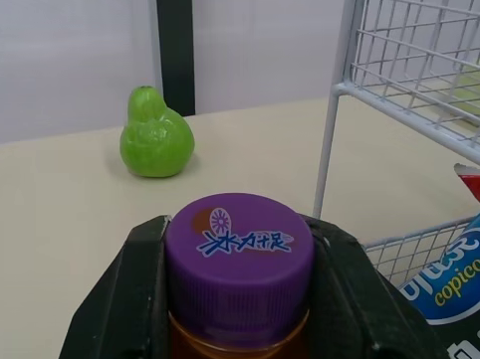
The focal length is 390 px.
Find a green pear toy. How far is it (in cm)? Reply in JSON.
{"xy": [156, 139], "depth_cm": 37.5}
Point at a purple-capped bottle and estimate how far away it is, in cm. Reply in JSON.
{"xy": [240, 249], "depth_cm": 7.5}
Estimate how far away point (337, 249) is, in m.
0.075
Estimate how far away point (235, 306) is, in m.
0.069
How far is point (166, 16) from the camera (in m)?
0.595
